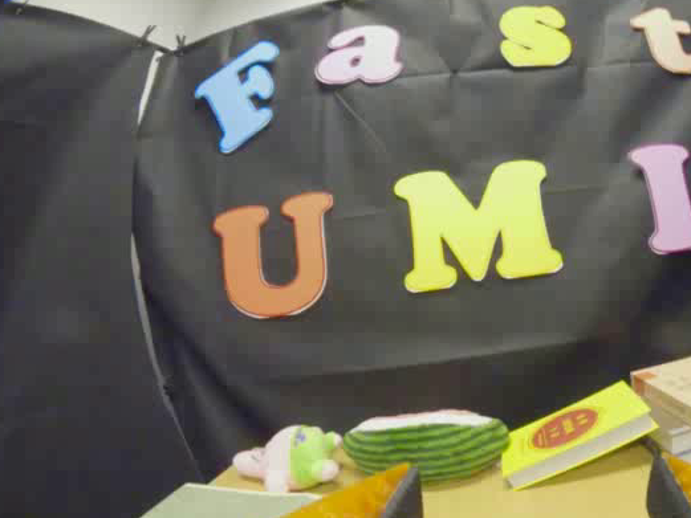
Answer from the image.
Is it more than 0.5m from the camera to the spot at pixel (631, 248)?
yes
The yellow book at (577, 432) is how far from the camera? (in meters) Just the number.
0.561
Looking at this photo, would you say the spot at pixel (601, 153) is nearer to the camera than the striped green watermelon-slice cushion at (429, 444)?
no
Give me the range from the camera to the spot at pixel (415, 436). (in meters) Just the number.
0.646
